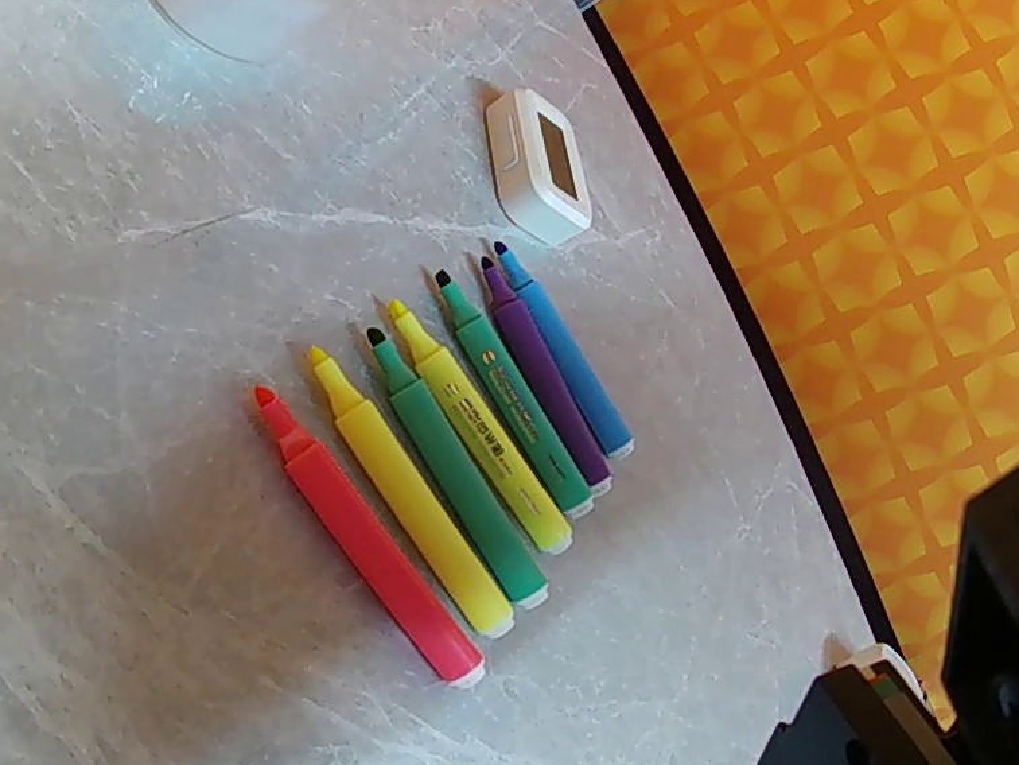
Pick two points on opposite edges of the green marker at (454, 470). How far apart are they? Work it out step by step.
Actual size ≈ 12.3 cm
Edges: (367, 329), (538, 605)
Size in the image = √((538 - 367)² + (605 - 329)²) = 325 px
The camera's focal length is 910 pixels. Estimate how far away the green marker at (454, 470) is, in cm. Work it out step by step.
Distance = focal length × actual size / size in the image = 910 × 12.3 / 325 = 34.4 cm
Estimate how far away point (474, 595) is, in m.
0.32
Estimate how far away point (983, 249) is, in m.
0.68
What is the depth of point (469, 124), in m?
0.48
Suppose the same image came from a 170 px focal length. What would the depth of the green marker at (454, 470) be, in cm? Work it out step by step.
Distance = focal length × actual size / size in the image = 170 × 12.3 / 325 = 6.4 cm
